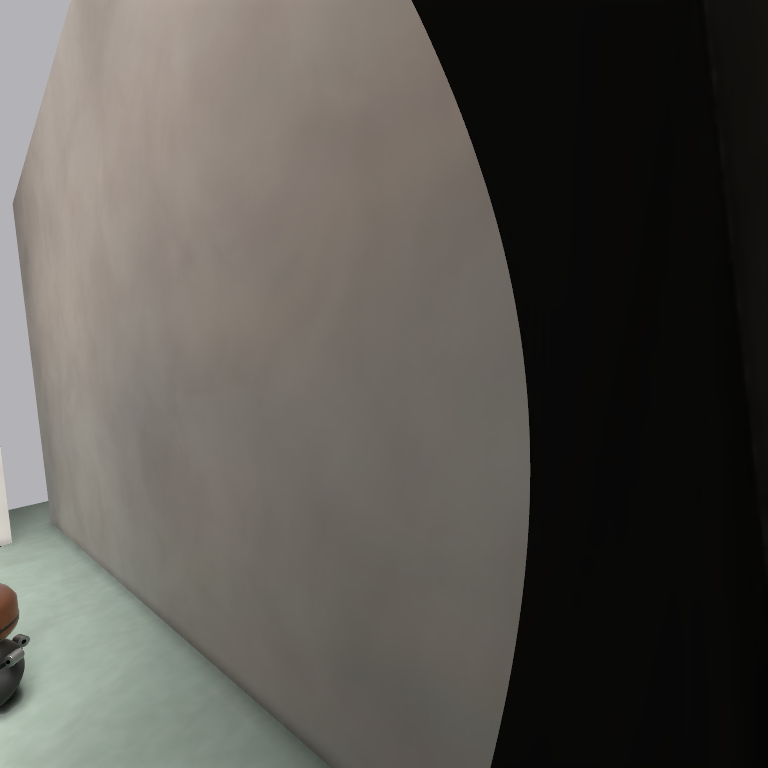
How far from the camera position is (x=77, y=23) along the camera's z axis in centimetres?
145.9

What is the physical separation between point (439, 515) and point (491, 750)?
0.29 metres

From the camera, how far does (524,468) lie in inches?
18.05

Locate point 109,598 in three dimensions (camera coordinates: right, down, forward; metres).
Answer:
(-1.045, 0.817, 1.574)

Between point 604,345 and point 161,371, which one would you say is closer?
point 604,345

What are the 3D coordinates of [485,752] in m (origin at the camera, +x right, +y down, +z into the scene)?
(0.129, 0.469, 0.526)

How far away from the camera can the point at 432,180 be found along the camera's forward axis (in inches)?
20.04

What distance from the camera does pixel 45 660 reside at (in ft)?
3.99

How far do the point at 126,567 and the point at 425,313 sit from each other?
1.72 meters

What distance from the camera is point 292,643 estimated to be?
82.2 centimetres

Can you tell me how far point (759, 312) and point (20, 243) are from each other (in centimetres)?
373.3

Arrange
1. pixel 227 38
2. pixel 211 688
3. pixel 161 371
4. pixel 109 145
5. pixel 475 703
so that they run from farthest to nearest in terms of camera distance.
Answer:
pixel 109 145 > pixel 161 371 > pixel 211 688 > pixel 227 38 > pixel 475 703

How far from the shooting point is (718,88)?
15.5 cm

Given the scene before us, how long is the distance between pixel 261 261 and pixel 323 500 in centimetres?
45.8

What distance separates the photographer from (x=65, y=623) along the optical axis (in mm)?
1421

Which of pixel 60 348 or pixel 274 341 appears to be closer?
pixel 274 341

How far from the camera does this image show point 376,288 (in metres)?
0.59

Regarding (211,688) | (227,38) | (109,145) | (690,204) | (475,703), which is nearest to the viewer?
(690,204)

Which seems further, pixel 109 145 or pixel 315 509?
pixel 109 145

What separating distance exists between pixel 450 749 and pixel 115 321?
1.53 m

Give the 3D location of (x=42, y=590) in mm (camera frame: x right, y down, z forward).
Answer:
(-1421, 859, 1719)

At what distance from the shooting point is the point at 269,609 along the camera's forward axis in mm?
874

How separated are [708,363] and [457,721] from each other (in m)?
0.66
